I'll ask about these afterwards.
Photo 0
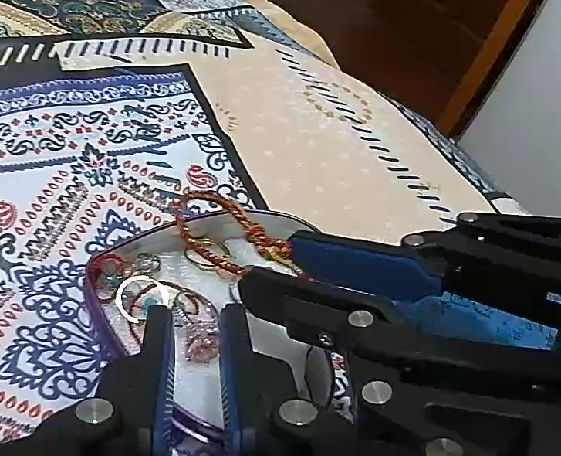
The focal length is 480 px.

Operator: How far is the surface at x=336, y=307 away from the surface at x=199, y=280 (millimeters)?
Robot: 73 millimeters
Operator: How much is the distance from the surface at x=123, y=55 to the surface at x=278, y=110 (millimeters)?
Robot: 108 millimeters
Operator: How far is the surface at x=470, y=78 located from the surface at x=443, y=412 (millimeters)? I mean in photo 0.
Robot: 1258 millimeters
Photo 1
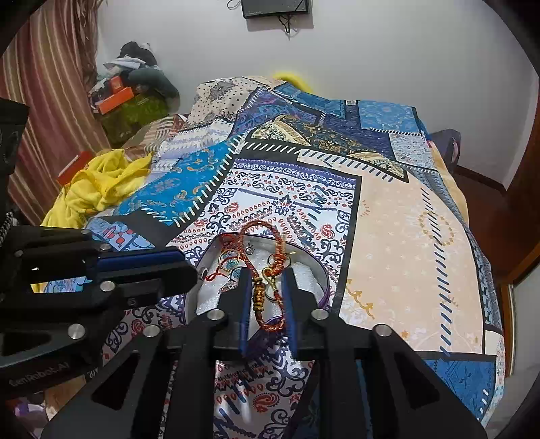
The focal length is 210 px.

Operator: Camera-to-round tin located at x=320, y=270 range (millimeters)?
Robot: 133 millimeters
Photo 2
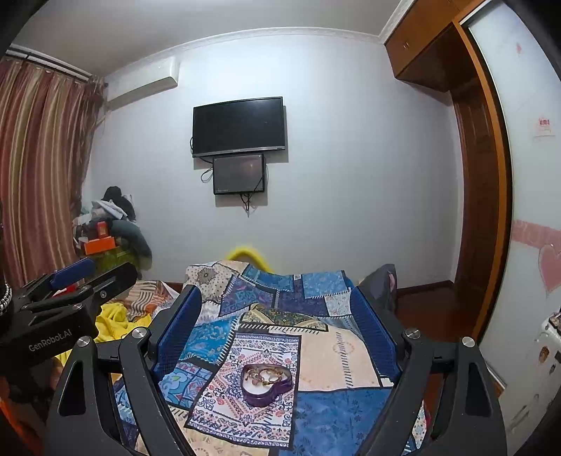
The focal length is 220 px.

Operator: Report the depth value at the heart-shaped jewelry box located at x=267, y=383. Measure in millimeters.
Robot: 336 millimeters
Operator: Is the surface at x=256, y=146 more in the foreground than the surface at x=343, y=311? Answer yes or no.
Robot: no
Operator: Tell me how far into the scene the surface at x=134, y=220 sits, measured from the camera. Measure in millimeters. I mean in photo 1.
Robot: 199 millimeters
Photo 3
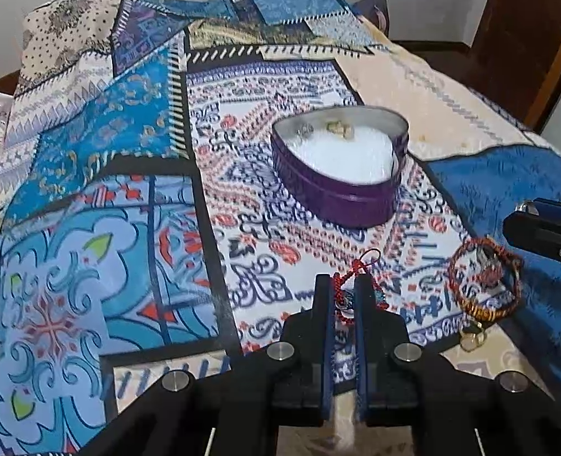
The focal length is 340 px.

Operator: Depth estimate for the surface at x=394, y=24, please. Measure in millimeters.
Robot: 1630 millimeters
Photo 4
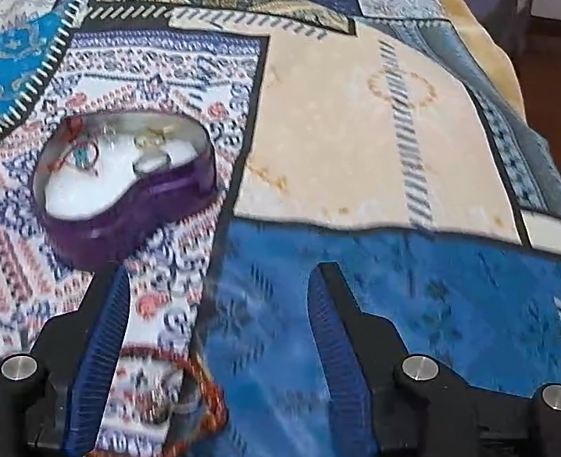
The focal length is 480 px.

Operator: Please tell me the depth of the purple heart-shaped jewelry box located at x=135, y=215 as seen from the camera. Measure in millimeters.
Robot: 227 millimeters
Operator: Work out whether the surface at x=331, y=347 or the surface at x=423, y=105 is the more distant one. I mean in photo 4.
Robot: the surface at x=423, y=105
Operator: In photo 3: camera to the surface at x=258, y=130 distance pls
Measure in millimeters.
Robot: 291 millimeters
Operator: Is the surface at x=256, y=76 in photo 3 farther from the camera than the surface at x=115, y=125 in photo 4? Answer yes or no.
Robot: yes
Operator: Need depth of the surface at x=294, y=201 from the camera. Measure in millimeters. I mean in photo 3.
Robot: 230 millimeters
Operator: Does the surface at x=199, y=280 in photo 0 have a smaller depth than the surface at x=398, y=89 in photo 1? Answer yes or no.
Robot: yes
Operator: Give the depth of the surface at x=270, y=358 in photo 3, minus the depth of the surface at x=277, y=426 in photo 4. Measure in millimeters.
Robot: -100 millimeters
